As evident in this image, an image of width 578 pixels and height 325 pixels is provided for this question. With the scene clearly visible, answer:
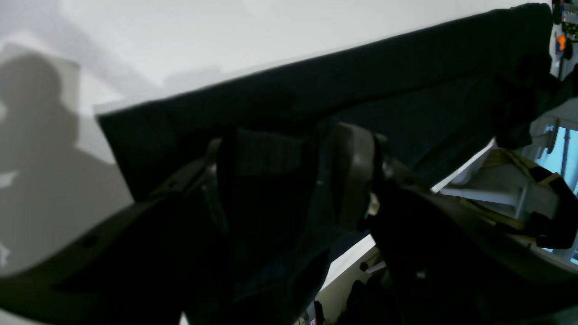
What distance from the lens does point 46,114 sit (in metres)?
0.097

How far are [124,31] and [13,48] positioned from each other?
37 mm

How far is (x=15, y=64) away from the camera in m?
0.088

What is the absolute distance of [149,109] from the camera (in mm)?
111

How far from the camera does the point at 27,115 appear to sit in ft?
0.308

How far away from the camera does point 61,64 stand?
95 millimetres

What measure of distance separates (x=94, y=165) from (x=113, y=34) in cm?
5.8

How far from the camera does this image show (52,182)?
0.339 ft

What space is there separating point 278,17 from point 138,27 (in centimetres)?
7.1

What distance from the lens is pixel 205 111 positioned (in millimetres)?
119

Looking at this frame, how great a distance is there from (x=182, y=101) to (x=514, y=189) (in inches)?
64.40

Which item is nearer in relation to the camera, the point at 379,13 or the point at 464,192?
the point at 379,13

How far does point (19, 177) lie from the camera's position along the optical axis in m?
0.097

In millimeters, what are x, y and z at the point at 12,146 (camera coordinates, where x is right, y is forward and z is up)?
(-111, 94, 8)

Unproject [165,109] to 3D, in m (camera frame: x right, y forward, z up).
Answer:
(-0.058, 0.111, 0.025)

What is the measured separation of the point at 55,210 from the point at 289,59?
139 millimetres

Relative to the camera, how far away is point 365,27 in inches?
6.94

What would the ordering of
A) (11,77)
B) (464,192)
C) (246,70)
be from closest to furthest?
(11,77), (246,70), (464,192)

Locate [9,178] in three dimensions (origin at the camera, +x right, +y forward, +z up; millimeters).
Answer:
(-114, 96, -5)

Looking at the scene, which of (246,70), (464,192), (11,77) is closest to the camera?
(11,77)

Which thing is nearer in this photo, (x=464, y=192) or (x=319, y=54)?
(x=319, y=54)

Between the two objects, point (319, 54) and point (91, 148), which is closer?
point (91, 148)

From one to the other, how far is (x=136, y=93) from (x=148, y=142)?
2.5 centimetres
